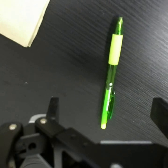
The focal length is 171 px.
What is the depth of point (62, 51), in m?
0.193
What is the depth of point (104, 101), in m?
0.210
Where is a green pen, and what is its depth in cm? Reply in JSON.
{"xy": [112, 72], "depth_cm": 19.2}
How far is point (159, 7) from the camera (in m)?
0.167
